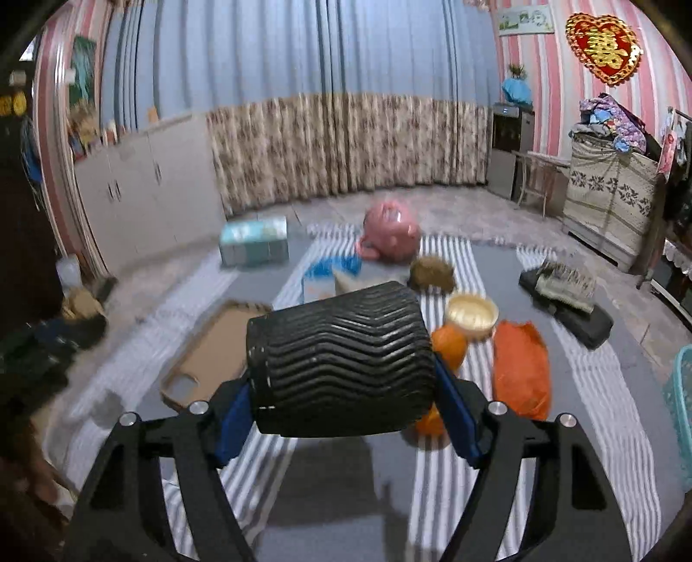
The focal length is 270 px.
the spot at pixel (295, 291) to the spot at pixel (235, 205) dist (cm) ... 204.0
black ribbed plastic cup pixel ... (341, 359)
